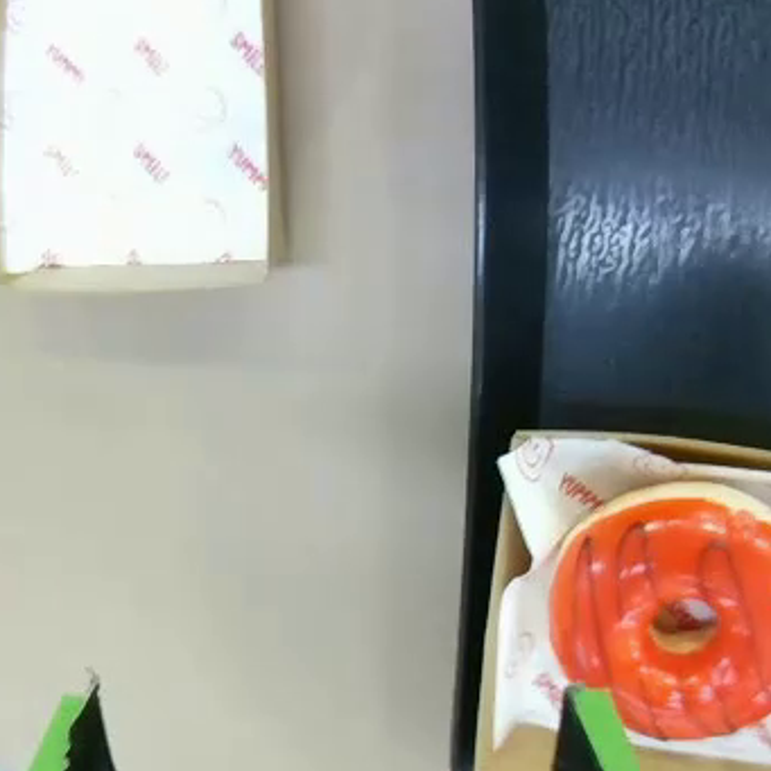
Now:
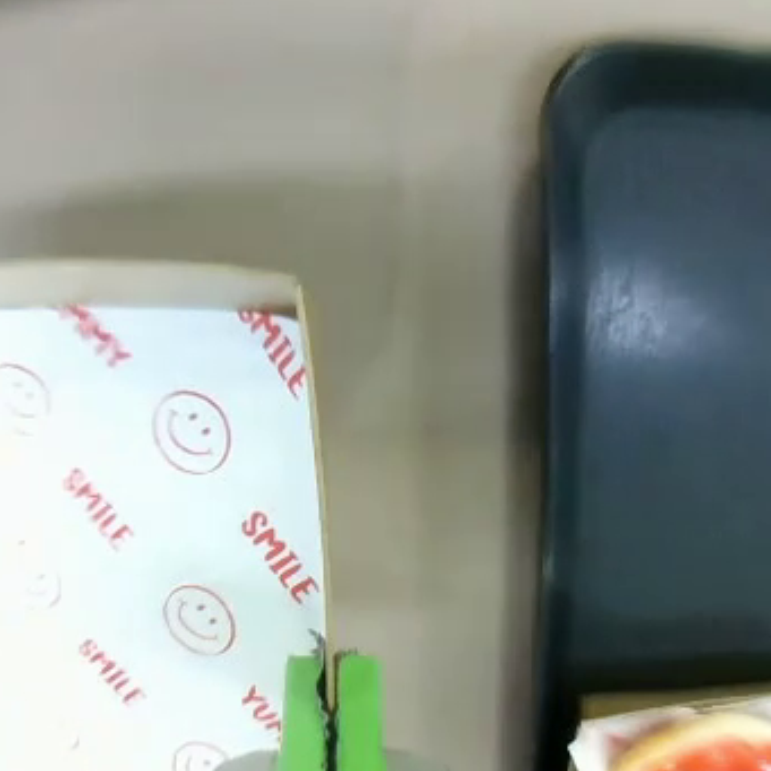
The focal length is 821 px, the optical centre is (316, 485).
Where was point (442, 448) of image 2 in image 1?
[416, 139]
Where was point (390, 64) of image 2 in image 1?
out of view
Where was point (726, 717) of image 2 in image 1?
[718, 488]
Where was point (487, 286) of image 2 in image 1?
out of view
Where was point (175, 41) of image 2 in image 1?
out of view
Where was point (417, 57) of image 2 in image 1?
out of view
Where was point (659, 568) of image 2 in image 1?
[648, 292]
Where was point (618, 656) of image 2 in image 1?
[603, 397]
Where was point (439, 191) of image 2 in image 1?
out of view
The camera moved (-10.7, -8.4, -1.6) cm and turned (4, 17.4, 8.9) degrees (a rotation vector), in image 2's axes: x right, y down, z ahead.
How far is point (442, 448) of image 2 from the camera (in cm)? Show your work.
Match in image 1: (416, 139)
Lens distortion: too large to triangulate
Depth ≈ 27.9 cm
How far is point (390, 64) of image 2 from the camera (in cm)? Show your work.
Match in image 1: out of view, so can't triangulate
Depth ≈ 23.6 cm
